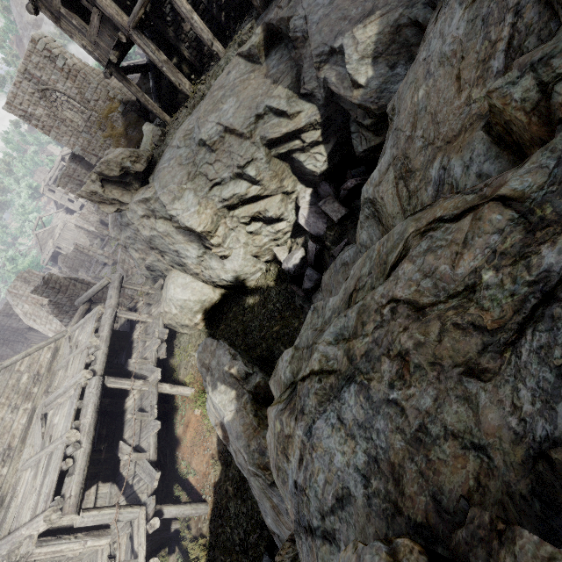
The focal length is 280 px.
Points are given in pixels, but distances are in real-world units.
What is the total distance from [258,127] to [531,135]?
29.9 ft

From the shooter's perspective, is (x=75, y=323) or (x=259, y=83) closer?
(x=259, y=83)

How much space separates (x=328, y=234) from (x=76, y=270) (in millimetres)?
49420

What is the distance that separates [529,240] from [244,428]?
6.66 m

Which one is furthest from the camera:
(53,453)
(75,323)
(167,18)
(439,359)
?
(75,323)

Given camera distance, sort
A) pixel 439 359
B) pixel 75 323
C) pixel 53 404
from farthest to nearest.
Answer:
pixel 75 323 > pixel 53 404 > pixel 439 359

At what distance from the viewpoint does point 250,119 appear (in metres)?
9.75

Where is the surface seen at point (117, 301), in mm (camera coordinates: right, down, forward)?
(-8624, 1087, 14797)

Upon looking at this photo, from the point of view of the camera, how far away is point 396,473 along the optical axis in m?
1.73

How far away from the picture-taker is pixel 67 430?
9617mm

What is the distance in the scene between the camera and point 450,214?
2.25m

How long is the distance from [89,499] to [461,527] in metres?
13.7

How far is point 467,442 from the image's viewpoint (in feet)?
5.10

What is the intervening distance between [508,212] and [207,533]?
43.4ft

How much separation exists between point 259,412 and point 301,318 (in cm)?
412

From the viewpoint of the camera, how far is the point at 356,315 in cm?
238

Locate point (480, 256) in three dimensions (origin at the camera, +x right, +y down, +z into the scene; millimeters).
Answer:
(1327, -160, 1867)

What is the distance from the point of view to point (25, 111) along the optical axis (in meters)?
21.4

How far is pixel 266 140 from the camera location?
979cm

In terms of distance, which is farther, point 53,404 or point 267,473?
point 53,404

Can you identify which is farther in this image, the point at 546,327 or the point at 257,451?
the point at 257,451

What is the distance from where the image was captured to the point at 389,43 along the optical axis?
22.0ft

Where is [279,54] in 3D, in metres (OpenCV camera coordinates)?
(-0.05, -7.76, 9.65)
